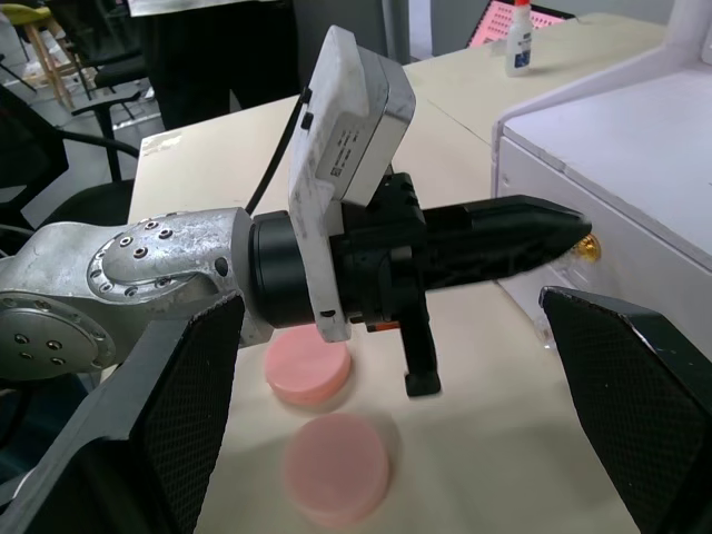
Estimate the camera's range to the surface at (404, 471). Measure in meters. 0.218
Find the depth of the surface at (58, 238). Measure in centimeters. 17.8
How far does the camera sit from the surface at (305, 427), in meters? 0.237
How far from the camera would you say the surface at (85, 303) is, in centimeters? 15.8
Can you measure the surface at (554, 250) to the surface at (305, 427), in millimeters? 155
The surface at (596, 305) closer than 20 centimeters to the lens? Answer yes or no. Yes
